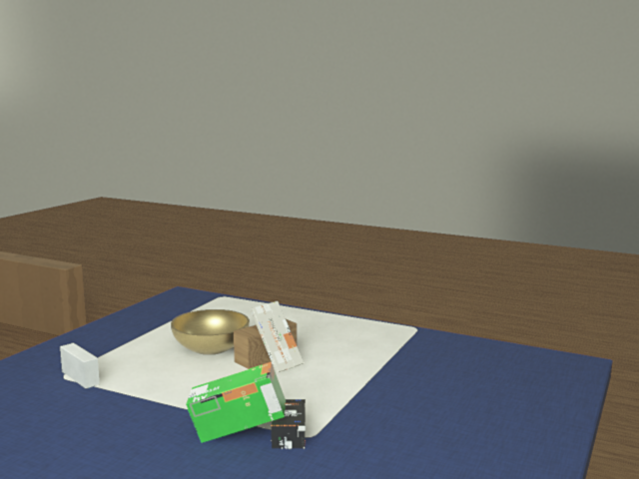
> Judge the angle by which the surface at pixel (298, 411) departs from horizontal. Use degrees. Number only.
0
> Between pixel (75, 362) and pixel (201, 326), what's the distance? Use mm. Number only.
213
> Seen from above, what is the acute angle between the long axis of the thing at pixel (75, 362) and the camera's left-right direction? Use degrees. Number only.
47
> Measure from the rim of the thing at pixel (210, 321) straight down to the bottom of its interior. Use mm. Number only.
39
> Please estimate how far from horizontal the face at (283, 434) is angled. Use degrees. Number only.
90
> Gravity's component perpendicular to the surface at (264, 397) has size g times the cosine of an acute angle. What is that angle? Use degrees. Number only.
90
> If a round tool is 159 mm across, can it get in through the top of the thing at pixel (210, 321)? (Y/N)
N
